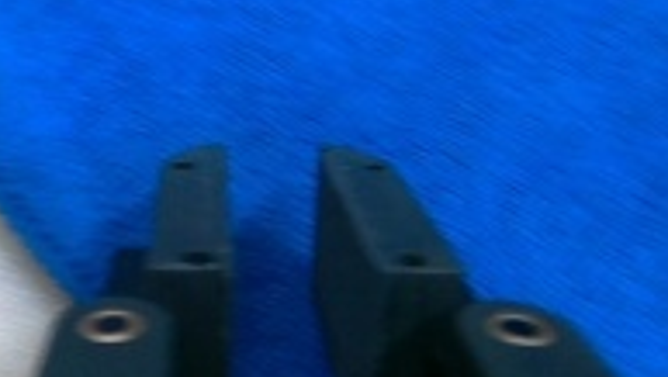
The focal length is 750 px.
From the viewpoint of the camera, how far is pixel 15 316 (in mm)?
105

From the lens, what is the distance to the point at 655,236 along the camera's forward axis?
0.118 meters

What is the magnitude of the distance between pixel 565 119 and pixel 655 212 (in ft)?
0.062

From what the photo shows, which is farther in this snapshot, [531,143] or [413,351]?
[531,143]

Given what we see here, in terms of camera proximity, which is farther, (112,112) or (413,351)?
(112,112)

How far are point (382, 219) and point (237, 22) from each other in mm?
51

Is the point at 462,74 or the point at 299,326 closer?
the point at 299,326

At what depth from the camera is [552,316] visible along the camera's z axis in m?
0.073

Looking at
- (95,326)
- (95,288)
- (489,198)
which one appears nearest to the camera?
(95,326)

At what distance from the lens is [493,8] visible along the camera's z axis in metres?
0.137

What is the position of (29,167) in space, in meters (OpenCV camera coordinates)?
(-0.040, -0.003, 0.094)

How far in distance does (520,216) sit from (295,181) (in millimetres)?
33

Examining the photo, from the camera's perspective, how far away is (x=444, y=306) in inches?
3.02

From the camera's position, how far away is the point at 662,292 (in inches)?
4.48

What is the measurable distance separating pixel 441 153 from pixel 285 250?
3.1cm

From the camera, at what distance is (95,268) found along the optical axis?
92 millimetres

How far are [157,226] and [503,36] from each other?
0.079 meters

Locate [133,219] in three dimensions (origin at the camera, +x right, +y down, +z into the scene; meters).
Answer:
(-0.026, 0.004, 0.096)

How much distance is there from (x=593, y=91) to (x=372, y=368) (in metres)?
0.073

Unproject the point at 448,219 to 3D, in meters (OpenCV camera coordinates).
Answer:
(0.016, 0.004, 0.112)

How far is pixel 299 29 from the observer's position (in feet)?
0.408

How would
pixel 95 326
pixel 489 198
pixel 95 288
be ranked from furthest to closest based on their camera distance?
1. pixel 489 198
2. pixel 95 288
3. pixel 95 326

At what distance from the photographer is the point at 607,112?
129mm
